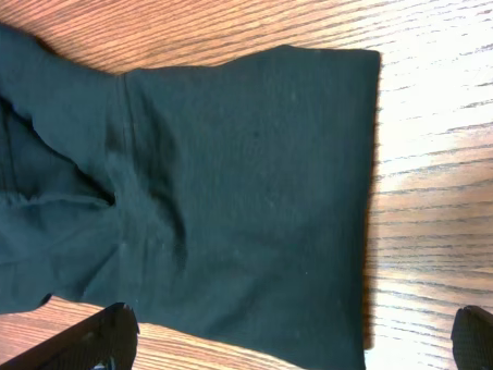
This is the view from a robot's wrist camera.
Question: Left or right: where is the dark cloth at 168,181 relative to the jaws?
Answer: left

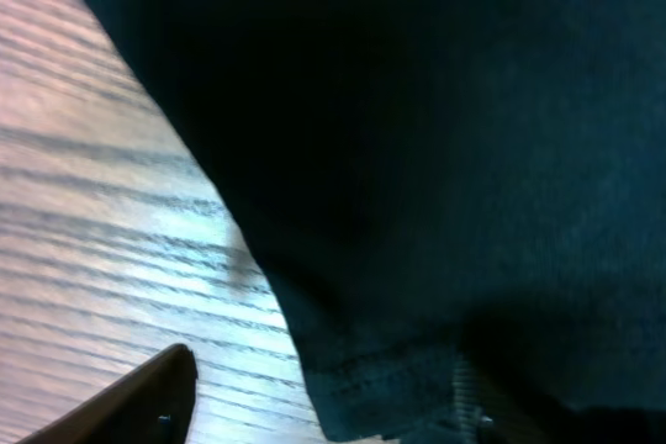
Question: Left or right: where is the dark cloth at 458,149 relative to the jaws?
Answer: right

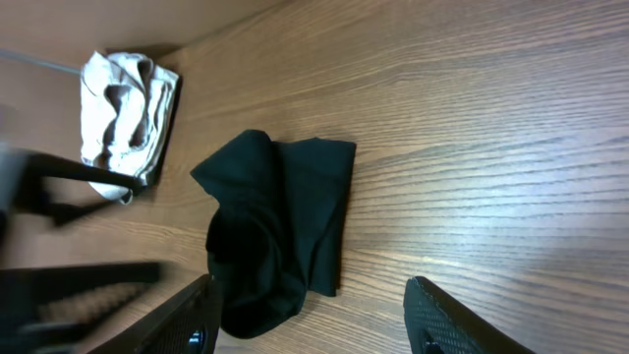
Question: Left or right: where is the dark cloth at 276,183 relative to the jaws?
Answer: left

